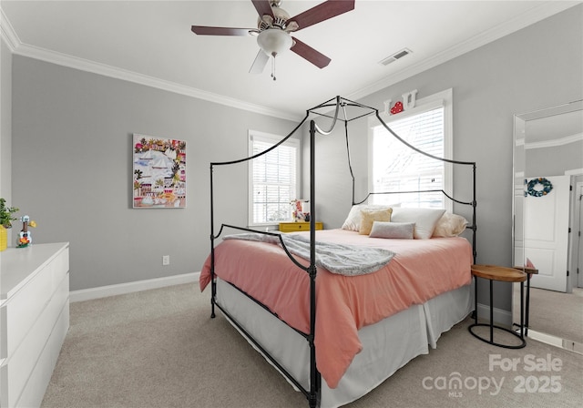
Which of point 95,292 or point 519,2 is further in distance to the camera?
point 95,292

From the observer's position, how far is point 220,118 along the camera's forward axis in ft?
13.6

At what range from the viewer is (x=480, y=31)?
102 inches

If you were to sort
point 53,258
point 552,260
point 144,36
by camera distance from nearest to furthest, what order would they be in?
1. point 53,258
2. point 552,260
3. point 144,36

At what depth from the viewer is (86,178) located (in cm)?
314

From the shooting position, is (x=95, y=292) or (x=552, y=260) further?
(x=95, y=292)

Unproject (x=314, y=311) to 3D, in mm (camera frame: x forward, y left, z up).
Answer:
(1375, -119, -555)

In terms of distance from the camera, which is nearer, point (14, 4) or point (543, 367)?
point (543, 367)

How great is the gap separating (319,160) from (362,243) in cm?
254

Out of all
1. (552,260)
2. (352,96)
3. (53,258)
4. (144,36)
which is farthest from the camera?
(352,96)

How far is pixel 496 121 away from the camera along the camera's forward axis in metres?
2.60

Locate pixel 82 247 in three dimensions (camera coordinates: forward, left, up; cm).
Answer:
(312, 243, -50)

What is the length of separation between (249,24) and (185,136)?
189 centimetres

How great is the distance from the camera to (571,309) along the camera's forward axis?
2104 millimetres

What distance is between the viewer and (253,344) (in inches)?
77.9

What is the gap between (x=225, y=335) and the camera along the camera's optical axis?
229 centimetres

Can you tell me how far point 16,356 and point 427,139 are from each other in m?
3.76

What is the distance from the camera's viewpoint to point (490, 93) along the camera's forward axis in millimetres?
2639

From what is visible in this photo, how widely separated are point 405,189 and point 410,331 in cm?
203

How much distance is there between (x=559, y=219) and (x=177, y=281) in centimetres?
420

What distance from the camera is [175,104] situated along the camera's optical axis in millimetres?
3727

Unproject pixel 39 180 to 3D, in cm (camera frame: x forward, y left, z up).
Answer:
(289, 272, 25)

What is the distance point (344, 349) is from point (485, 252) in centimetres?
219
